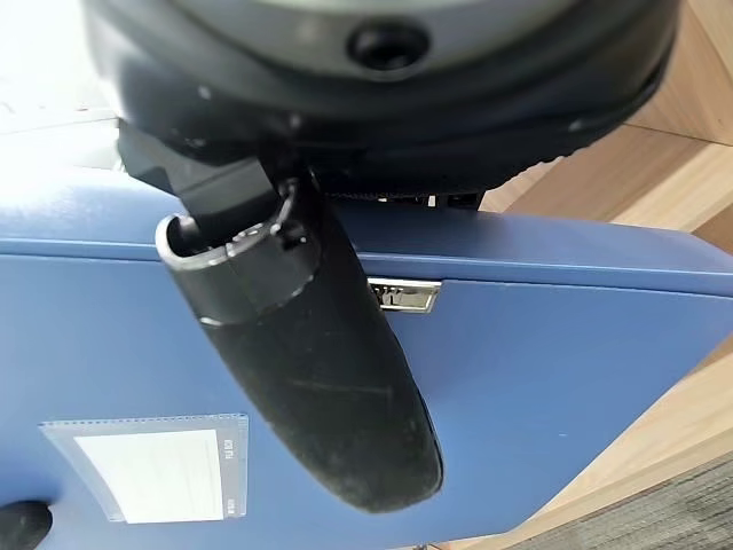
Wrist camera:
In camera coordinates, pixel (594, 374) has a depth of 11.6 cm.
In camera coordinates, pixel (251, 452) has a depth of 13.0 cm.
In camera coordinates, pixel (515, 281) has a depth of 9.0 cm.
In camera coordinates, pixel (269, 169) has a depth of 6.1 cm.
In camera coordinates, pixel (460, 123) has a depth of 5.2 cm.
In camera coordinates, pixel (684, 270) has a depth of 9.6 cm.
